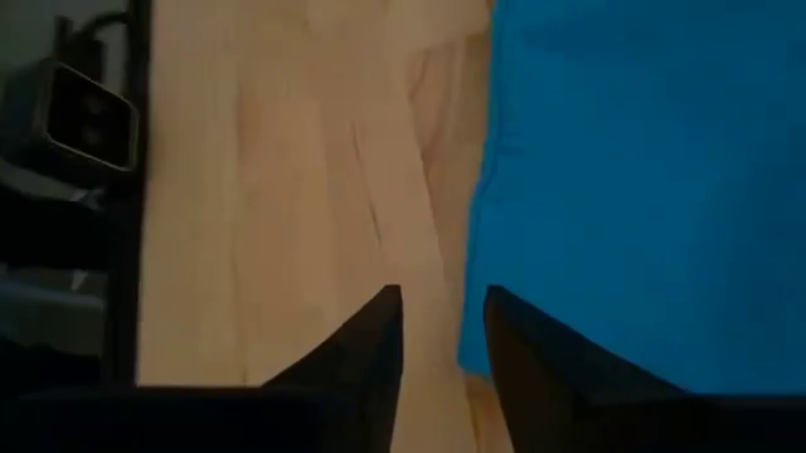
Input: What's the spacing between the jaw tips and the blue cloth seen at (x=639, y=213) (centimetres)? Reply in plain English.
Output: Straight-line range from the fingertips to the blue cloth: 9.5 cm.
